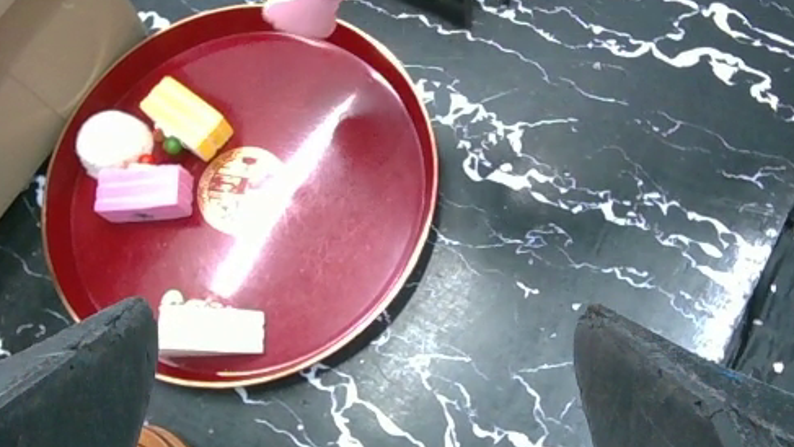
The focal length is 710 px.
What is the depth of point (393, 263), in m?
0.50
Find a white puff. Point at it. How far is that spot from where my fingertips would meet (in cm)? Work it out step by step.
Where the fingertips would meet: pixel (362, 314), depth ≈ 14.9 cm
White puff: pixel (114, 137), depth ≈ 54.1 cm
Ahead = object depth − fingertip depth = 54.1 − 14.9 = 39.2 cm
Right of the fingertips ≈ -19.6 cm
Down from the fingertips ≈ -8.9 cm
Total distance = √(ahead² + right² + down²) = √(39.2² + (-19.6)² + (-8.9)²) = 44.7 cm
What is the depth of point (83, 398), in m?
0.11
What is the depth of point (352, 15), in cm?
58.2
